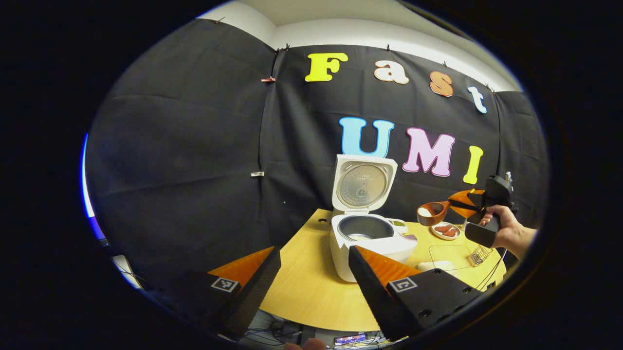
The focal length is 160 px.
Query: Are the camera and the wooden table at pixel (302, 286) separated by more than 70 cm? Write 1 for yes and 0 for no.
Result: 0
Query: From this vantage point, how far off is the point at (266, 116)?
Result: 94 cm
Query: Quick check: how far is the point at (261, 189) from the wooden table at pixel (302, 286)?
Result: 79 cm
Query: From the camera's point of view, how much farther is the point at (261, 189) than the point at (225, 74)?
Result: 48 cm
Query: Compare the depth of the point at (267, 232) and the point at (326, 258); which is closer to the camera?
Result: The point at (326, 258)
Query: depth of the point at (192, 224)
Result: 54 cm
